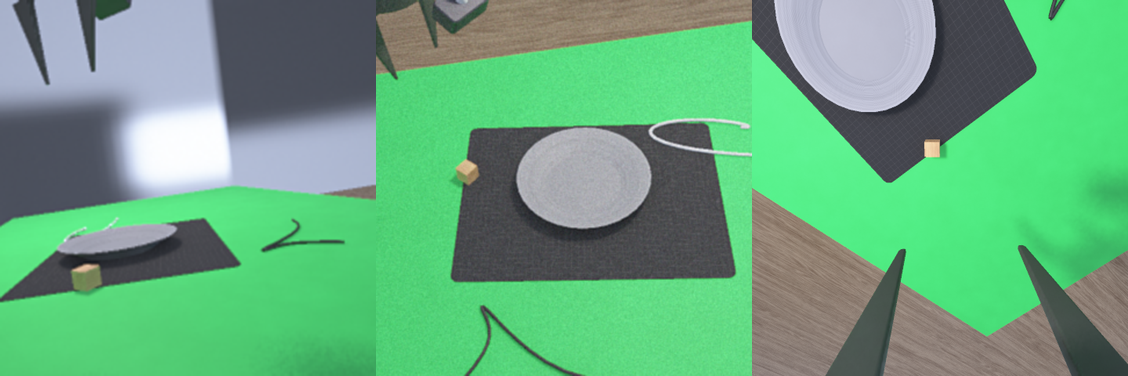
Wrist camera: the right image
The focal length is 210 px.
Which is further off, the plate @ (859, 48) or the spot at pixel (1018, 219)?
the spot at pixel (1018, 219)
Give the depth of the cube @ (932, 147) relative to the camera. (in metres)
0.330 metres
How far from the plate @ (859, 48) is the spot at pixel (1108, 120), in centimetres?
39.8 centimetres
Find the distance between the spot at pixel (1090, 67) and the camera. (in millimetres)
297 millimetres
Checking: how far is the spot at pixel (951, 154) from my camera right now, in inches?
14.1 inches
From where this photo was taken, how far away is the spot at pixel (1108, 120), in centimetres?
32.6 centimetres
